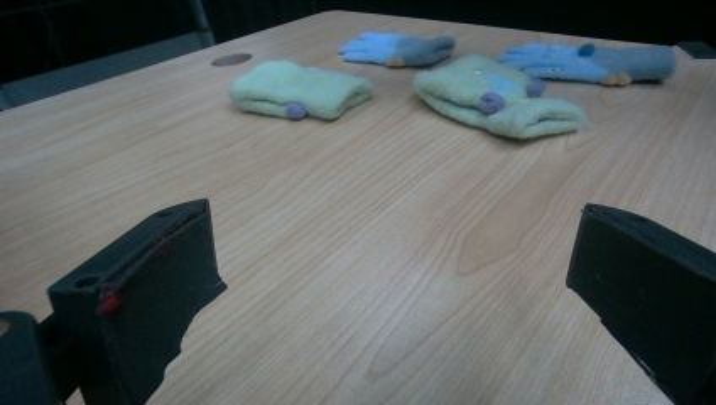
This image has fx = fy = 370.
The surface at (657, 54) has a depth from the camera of 28.8 cm.
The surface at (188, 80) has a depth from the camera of 40.6 cm.
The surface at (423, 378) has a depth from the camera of 12.7 cm.
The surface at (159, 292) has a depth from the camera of 7.1 cm.
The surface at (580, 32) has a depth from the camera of 45.3 cm.
